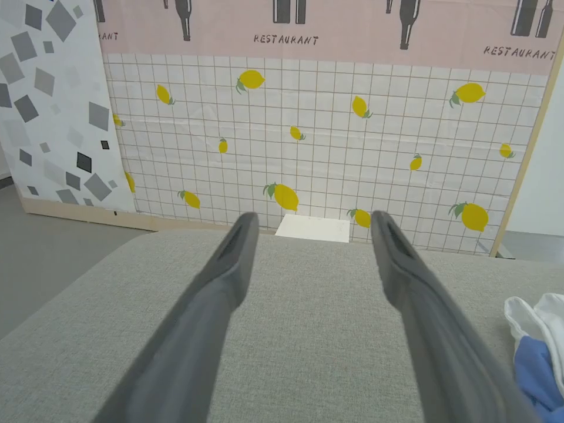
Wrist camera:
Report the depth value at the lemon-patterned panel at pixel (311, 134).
33.4 in
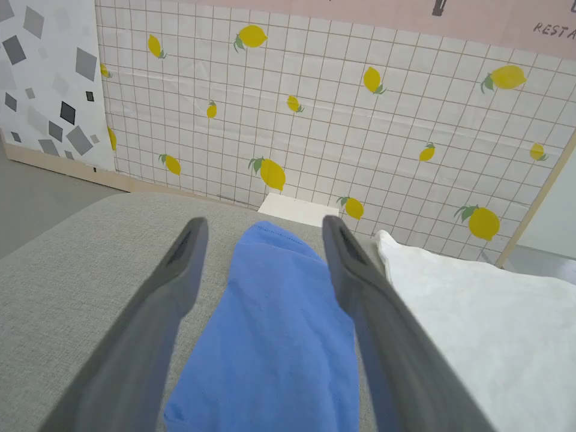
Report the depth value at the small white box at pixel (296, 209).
34.0 in
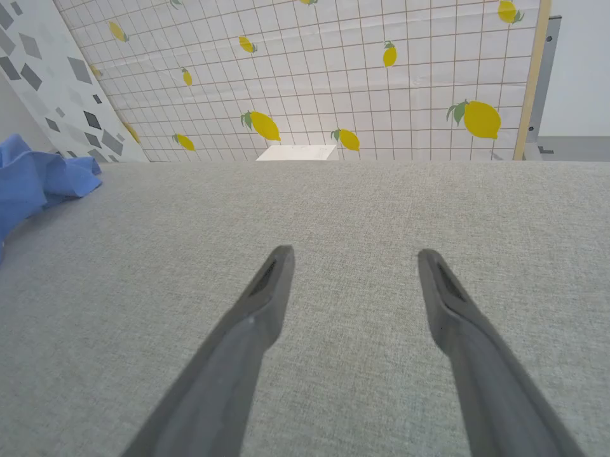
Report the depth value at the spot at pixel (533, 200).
8.0 in
